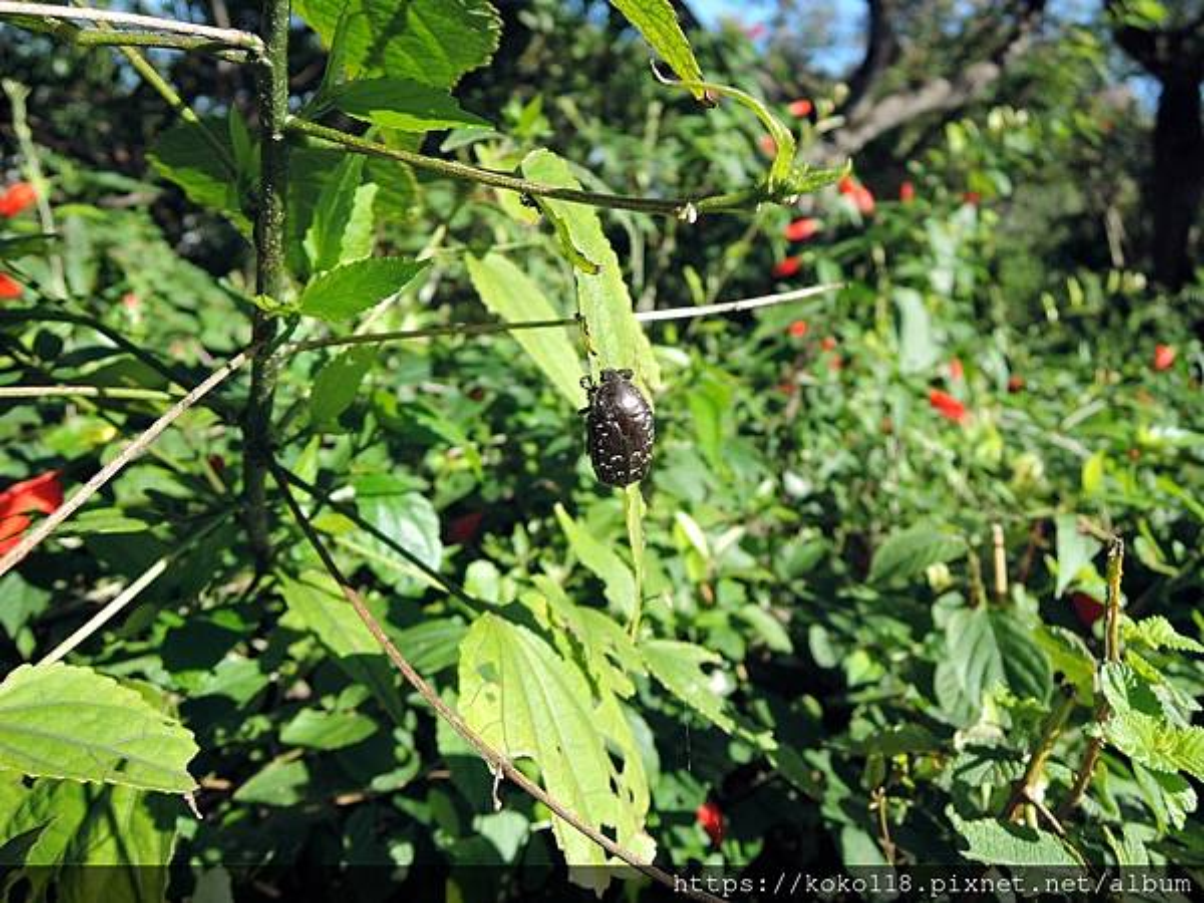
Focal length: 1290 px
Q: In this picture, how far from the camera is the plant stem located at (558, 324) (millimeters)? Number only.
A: 253
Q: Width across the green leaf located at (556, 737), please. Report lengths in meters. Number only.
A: 0.024
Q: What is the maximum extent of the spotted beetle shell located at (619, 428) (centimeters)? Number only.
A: 2.2
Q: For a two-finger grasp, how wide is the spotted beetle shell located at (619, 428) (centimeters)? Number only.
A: 1.3
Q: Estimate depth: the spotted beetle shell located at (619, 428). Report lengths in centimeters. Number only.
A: 24.7
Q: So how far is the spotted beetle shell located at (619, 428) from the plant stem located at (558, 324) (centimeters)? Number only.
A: 2.4
